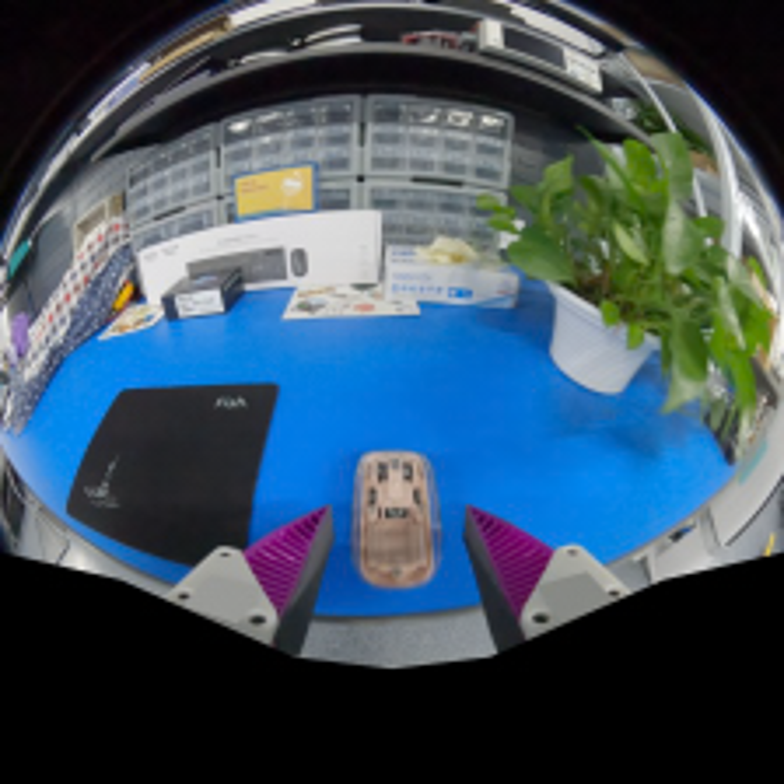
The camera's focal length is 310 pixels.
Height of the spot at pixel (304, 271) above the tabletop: 35 mm
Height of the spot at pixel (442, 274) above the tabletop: 54 mm
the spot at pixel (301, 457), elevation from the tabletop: 0 mm
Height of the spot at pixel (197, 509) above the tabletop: 0 mm
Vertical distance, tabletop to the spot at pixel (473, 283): 42 mm
